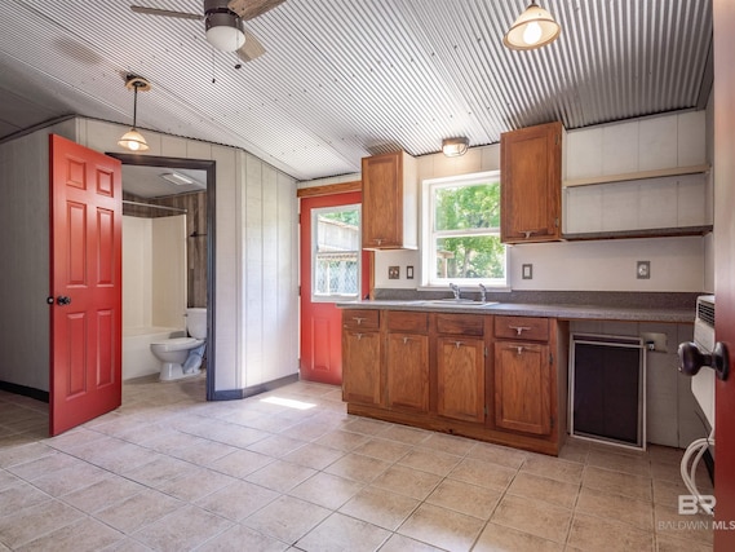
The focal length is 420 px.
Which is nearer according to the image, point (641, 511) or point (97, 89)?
point (641, 511)

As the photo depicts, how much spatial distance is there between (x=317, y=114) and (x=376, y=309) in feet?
5.21

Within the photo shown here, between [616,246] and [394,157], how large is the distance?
1.81 meters

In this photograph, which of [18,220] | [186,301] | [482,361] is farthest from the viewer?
[186,301]

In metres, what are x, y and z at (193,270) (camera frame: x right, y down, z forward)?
(-2.24, -0.07, 5.27)

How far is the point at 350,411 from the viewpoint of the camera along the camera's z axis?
11.3ft

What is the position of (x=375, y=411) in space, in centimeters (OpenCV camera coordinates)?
(6, 108, 333)

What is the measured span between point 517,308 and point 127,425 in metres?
2.98

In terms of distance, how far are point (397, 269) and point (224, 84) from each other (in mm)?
2094

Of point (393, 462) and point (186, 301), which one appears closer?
point (393, 462)

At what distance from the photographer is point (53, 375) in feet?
9.31

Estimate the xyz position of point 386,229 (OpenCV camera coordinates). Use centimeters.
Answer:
(16, -40, 358)

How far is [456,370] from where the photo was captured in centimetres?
295

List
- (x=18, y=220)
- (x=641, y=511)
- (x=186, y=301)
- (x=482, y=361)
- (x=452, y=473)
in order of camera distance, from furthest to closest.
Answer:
(x=186, y=301)
(x=18, y=220)
(x=482, y=361)
(x=452, y=473)
(x=641, y=511)

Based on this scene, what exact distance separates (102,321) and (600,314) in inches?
143

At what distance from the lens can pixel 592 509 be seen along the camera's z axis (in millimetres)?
2059

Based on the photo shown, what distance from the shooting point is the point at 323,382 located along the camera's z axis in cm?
450

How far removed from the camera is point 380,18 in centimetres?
228

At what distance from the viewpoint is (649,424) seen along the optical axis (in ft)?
9.44

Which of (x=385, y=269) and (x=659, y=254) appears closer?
(x=659, y=254)

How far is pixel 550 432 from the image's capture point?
2655mm

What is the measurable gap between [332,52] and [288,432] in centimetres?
258

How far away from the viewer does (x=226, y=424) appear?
315 centimetres
